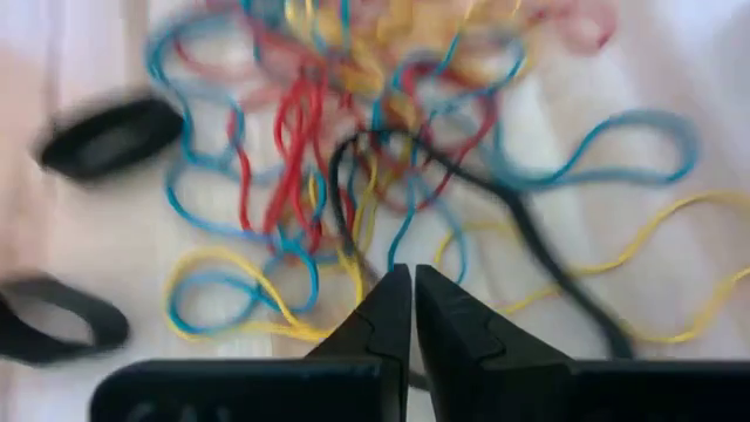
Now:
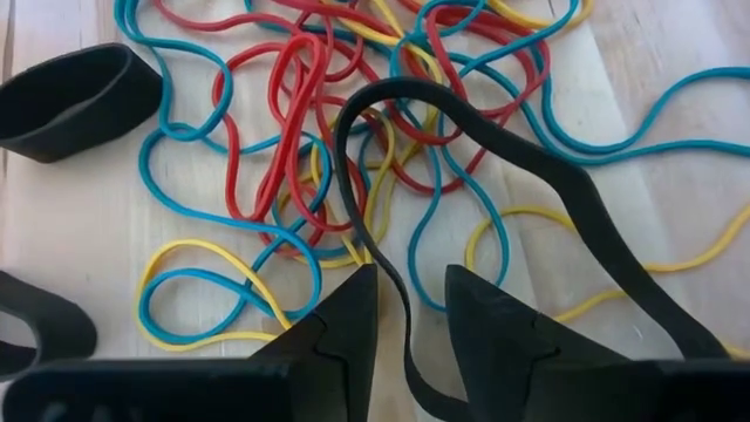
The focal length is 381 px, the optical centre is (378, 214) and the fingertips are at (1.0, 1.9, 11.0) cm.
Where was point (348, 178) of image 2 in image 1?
[340, 201]
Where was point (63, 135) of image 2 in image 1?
[106, 166]
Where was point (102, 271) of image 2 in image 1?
[133, 275]
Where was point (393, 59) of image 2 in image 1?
[375, 105]
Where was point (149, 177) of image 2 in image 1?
[174, 198]
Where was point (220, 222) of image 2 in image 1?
[233, 235]
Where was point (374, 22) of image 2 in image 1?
[360, 75]
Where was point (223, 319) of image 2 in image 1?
[237, 314]
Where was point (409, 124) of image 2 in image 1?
[388, 157]
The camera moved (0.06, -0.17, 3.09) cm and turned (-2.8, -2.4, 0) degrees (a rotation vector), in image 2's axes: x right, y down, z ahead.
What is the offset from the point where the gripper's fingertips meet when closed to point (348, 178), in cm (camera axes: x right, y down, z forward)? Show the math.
Match in image 1: (340, 201)
Lens distortion: small
Without the rotation = (340, 201) rotated by (2.8, 2.4, 0) degrees = (356, 182)
Shift in x = 356 - 348 = 8 px, too small to triangulate
Depth by eye ≈ 12.2 cm
Right of the camera = (x - centre x) · depth / focal length = (348 - 378) · 12.2 / 381 = -1.0 cm
Down from the camera = (y - centre y) · depth / focal length = (178 - 214) · 12.2 / 381 = -1.2 cm
From the fingertips = (right, down, depth) - fingertips = (-1.0, -1.2, 12.2) - (1.0, 1.9, 11.0) = (-2.0, -3.1, 1.2) cm
Is that point where the fingertips would close? no
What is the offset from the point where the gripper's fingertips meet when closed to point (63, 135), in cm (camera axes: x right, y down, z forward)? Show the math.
Match in image 1: (106, 166)
Lens distortion: small
Without the rotation = (106, 166) rotated by (2.8, 2.4, 0) degrees = (128, 149)
Shift in x = 128 - 63 = 65 px
Pixels from centre = 128 - 378 = -250 px
Depth = (focal length · move right - pixels from centre · move ahead) / shift = (381 · 0.06 - (-250) · 3.09) / 65 = (22.86 - (-772.5)) / 65 = 795.36 / 65 = 12.2 cm
Right of the camera = (x - centre x) · depth / focal length = (63 - 378) · 12.2 / 381 = -10.1 cm
Down from the camera = (y - centre y) · depth / focal length = (135 - 214) · 12.2 / 381 = -2.5 cm
From the fingertips = (right, down, depth) - fingertips = (-10.1, -2.5, 12.2) - (1.0, 1.9, 11.0) = (-11.1, -4.4, 1.2) cm
Is that point where the fingertips would close? no
